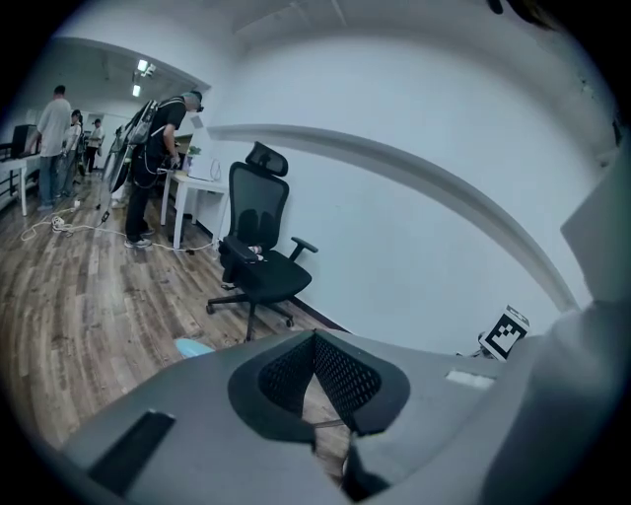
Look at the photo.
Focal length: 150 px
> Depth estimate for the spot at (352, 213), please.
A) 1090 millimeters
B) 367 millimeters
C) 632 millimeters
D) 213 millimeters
A
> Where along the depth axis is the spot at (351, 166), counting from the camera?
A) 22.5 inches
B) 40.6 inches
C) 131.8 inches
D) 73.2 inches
B
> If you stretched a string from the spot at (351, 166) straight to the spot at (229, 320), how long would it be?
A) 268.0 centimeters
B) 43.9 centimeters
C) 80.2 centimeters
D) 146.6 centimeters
D
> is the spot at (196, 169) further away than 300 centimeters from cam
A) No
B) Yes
A
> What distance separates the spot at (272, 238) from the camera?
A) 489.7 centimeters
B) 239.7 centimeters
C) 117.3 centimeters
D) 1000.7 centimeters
C
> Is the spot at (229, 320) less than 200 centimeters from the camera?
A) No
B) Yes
B
